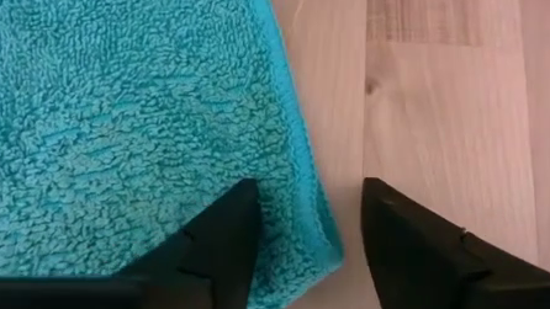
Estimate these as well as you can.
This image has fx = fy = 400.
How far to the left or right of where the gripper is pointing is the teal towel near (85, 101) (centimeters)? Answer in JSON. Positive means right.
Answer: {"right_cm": -5.8}
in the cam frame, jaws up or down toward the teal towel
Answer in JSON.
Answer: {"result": "up"}
